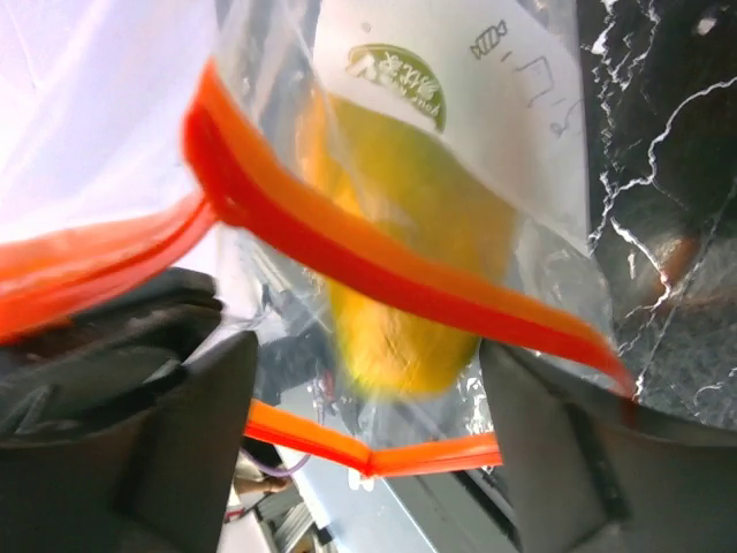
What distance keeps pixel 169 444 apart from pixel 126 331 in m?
0.026

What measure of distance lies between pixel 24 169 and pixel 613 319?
68.5 cm

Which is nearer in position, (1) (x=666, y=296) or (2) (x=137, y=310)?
(2) (x=137, y=310)

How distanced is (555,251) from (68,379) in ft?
0.665

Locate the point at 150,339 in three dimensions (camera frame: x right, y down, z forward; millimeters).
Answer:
(-47, 12, 95)

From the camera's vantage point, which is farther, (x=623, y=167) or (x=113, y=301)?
(x=623, y=167)

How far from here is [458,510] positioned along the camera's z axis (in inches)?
14.91

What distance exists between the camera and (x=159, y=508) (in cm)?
7.9

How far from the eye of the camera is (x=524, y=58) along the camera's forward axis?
0.197 meters

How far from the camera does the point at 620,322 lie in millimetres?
204

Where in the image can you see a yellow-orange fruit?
(409, 351)

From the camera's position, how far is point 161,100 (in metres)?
0.604

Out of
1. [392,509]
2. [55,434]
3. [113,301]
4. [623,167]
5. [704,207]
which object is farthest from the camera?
[392,509]

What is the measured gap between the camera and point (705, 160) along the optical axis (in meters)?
0.157

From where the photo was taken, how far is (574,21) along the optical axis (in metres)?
0.182

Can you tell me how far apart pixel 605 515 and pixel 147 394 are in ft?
0.278

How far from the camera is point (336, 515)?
740mm

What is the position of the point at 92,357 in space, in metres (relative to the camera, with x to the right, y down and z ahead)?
(-0.056, 0.015, 0.090)
